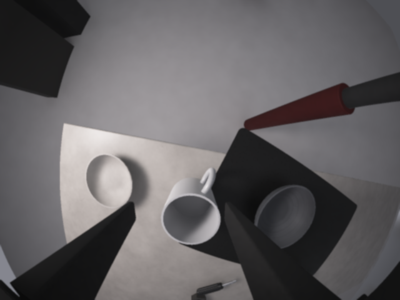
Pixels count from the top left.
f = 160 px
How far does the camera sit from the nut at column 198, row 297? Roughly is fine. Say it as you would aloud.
thirty-two centimetres
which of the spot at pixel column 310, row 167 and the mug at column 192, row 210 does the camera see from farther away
the spot at pixel column 310, row 167
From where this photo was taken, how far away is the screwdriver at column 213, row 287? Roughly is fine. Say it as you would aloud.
thirty-two centimetres
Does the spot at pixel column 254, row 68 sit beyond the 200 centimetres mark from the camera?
no
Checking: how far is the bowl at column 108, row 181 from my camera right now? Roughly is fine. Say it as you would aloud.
thirty-one centimetres
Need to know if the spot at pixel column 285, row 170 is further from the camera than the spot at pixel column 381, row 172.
no
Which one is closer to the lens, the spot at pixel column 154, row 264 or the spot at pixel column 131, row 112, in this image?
the spot at pixel column 154, row 264
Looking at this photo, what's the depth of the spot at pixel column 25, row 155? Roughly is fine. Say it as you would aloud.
one hundred fourteen centimetres
